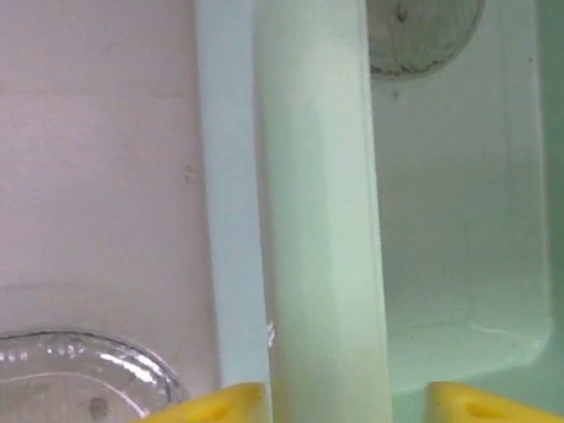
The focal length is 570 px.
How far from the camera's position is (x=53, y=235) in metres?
0.24

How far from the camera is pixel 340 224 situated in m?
0.07

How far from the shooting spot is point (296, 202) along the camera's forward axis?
0.237ft

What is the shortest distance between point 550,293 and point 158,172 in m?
0.23

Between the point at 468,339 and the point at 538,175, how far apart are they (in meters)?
0.11

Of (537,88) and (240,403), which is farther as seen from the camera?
(537,88)

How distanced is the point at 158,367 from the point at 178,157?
91mm

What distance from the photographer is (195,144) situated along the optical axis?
25.5cm

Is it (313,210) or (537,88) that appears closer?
(313,210)

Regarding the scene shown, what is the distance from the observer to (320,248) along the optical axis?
0.07 m

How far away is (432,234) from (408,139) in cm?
5.2

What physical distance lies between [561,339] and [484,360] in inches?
2.03

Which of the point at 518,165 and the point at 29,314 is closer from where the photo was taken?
the point at 29,314

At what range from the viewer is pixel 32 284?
0.767 feet

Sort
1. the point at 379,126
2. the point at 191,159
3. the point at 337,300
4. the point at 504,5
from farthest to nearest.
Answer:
the point at 504,5 → the point at 379,126 → the point at 191,159 → the point at 337,300

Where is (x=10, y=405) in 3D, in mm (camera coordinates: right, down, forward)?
(-105, 75, 230)

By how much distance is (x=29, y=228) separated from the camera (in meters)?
0.23

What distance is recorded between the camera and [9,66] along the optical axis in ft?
0.76

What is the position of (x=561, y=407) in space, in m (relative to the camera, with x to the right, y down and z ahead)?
(0.146, 0.103, 0.282)

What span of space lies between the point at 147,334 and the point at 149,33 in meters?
0.13

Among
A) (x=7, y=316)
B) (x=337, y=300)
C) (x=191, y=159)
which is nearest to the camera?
(x=337, y=300)

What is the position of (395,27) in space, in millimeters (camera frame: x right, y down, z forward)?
(58, -95, 284)

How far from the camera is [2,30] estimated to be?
9.04 inches
